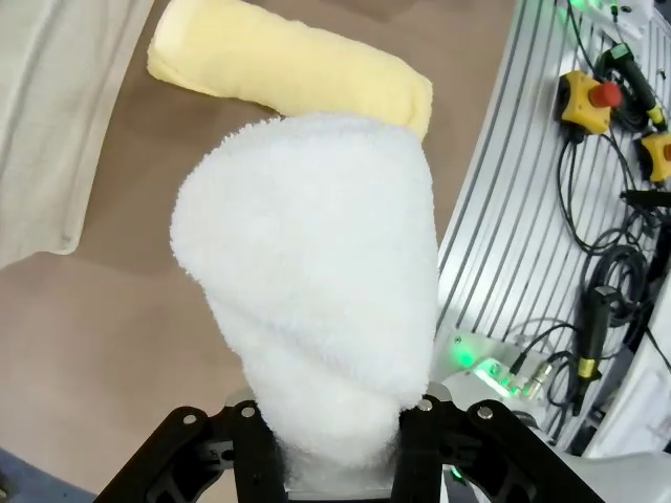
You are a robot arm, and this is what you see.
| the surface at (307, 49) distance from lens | 227 mm. |
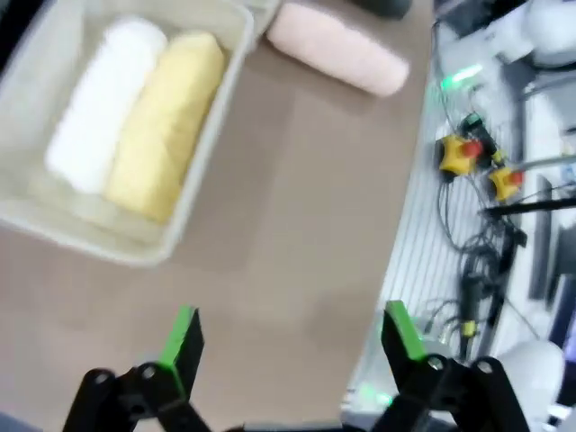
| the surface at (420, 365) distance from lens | 94 mm. |
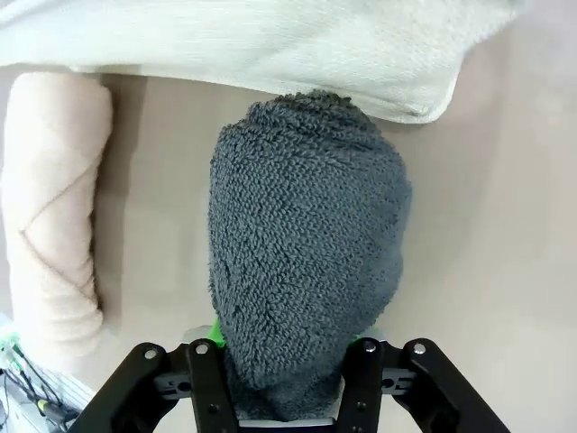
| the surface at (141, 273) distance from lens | 219 mm. |
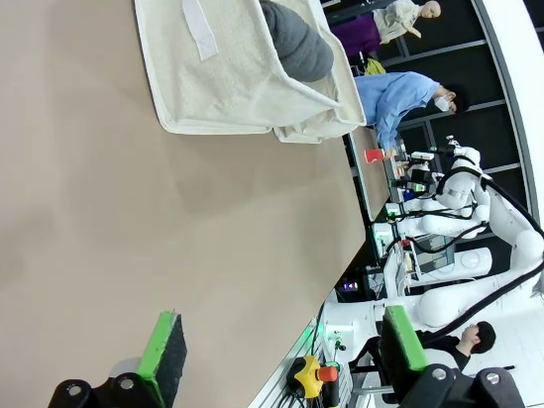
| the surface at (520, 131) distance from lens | 3389 mm. |
